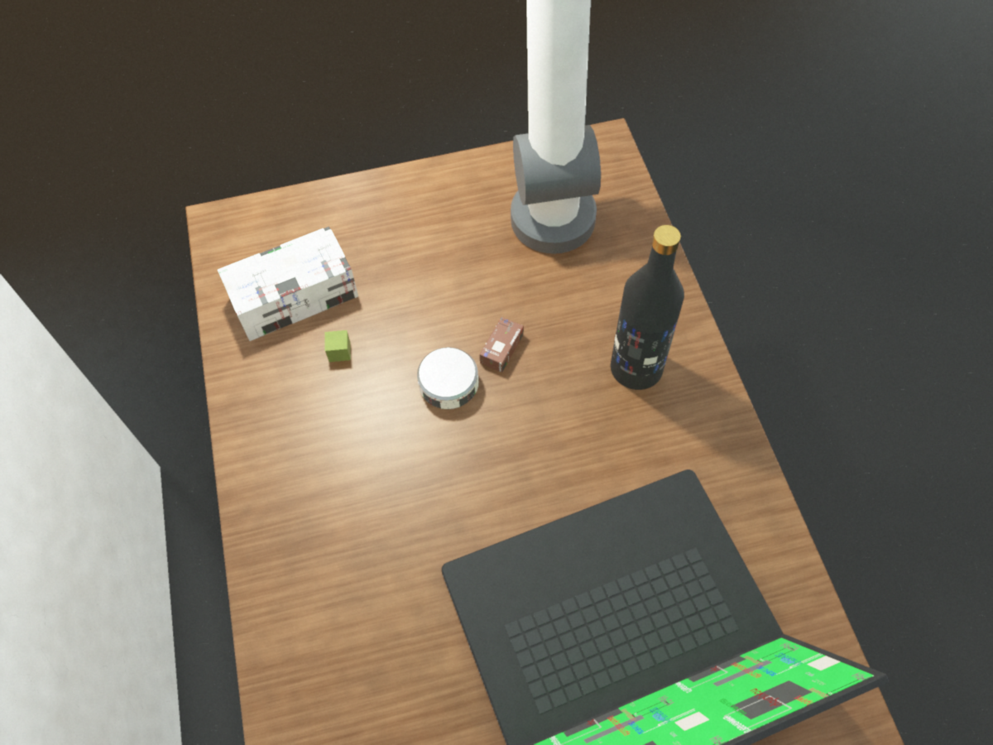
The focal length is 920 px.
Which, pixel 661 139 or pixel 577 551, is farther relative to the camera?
pixel 661 139

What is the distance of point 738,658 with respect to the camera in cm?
108.3

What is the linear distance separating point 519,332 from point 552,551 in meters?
0.324

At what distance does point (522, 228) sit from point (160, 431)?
1.263 meters

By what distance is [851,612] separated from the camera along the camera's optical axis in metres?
1.997

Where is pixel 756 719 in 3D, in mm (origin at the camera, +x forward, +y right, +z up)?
(897, 255, -340)

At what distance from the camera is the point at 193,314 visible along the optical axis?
95.02 inches

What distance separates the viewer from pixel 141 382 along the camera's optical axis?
91.10 inches

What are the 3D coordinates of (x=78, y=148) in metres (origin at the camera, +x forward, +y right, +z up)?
(2.714, -1.240, 0.664)

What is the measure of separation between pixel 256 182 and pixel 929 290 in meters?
1.875

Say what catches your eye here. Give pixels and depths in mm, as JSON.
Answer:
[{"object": "block", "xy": [338, 346], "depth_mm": 1301}]

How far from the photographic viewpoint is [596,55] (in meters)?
2.874

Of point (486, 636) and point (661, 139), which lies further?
point (661, 139)

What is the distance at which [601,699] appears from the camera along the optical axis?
1077 millimetres

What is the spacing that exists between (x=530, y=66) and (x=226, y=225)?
565 millimetres

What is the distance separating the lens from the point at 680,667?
43.04 inches

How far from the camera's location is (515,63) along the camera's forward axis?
9.389 ft

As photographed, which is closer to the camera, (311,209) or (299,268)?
(299,268)
